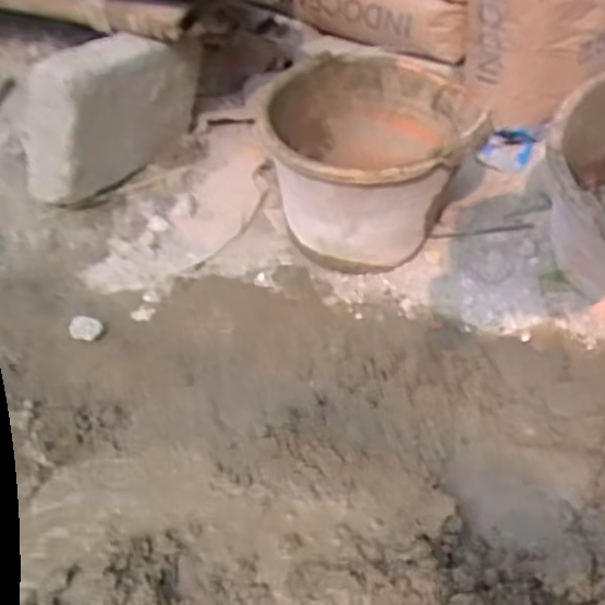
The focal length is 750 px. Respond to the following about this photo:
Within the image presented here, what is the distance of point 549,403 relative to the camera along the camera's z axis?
31.43 inches

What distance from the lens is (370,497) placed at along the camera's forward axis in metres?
0.780

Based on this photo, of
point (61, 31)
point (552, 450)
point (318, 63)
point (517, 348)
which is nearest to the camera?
point (552, 450)

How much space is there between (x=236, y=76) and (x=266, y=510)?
3.112 feet

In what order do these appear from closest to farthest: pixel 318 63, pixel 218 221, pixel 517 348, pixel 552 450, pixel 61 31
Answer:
1. pixel 552 450
2. pixel 517 348
3. pixel 318 63
4. pixel 218 221
5. pixel 61 31

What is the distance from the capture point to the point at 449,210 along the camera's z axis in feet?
3.551

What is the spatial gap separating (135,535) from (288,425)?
0.191 meters

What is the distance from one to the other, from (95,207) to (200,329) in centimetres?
34.3

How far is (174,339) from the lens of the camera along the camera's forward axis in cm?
91.1

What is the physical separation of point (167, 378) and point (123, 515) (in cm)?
17.0

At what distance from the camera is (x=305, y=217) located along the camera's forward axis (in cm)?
93.3

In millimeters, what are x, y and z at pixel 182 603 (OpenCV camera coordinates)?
(-107, 267, 674)

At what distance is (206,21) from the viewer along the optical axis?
1144 millimetres

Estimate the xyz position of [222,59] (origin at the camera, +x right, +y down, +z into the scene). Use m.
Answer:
(-0.142, -0.435, 1.344)

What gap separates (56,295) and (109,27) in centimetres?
44.6

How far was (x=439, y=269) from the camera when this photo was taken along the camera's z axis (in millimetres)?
1002

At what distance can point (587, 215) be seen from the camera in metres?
0.786

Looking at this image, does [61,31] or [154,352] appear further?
[61,31]

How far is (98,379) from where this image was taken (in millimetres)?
868

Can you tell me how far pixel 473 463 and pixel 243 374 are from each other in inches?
10.80

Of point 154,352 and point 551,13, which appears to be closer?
point 154,352

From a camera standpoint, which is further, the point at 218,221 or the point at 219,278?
the point at 218,221

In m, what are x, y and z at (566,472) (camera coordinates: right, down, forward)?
(0.271, 0.175, 0.772)
